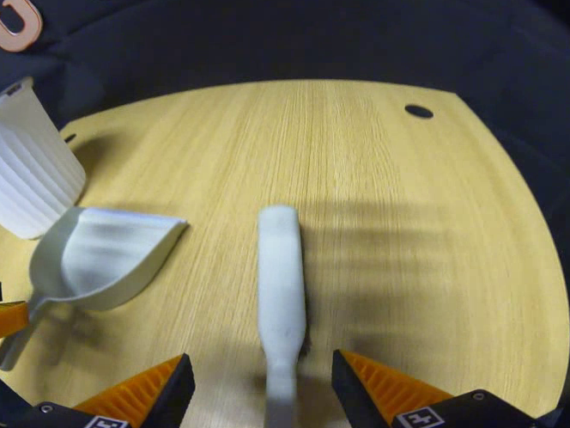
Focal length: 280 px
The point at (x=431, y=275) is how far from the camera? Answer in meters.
~0.210 m.
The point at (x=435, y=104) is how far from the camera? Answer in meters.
~0.397 m.
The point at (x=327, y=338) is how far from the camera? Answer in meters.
~0.187 m.
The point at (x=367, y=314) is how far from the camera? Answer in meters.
~0.196 m.
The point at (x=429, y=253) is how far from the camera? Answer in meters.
~0.224 m.
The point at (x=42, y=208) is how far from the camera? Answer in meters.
~0.255 m.
